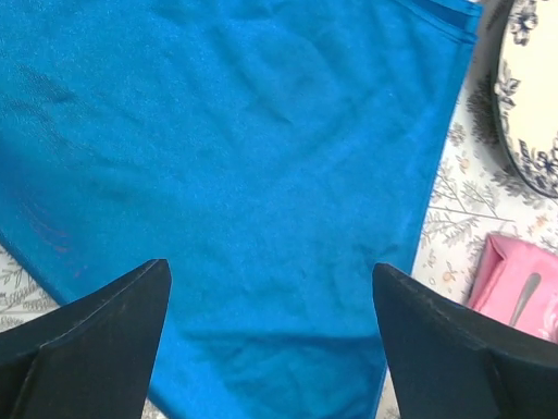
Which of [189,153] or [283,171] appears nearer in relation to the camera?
[189,153]

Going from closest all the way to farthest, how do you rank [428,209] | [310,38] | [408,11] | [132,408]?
[132,408] → [310,38] → [408,11] → [428,209]

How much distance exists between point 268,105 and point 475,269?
0.250 m

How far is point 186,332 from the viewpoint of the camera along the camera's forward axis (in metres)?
0.261

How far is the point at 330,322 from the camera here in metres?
0.313

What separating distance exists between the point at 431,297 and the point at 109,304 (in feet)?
0.260

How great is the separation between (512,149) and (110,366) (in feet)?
1.143

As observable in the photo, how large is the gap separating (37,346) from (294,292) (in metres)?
0.228

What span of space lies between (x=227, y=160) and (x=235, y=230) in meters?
0.043

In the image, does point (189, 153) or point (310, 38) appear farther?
point (310, 38)

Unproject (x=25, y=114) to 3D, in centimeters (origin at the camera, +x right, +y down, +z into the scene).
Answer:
(-12.1, -4.5, 20.2)

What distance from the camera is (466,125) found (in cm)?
34.3

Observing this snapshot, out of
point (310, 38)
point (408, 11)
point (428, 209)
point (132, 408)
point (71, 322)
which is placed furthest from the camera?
point (428, 209)

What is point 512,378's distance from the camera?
0.204 ft

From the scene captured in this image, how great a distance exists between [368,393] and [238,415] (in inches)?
4.55

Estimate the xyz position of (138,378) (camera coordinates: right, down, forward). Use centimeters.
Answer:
(-3.9, 4.7, 11.8)

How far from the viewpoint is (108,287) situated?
113 mm

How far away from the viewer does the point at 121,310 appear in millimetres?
104

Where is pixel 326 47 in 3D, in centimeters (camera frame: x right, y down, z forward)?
(3.0, -10.2, 27.1)

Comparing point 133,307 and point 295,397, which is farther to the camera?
point 295,397

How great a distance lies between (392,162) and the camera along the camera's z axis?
1.023ft

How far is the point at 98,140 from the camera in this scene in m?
0.219

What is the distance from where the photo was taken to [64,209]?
0.714 feet
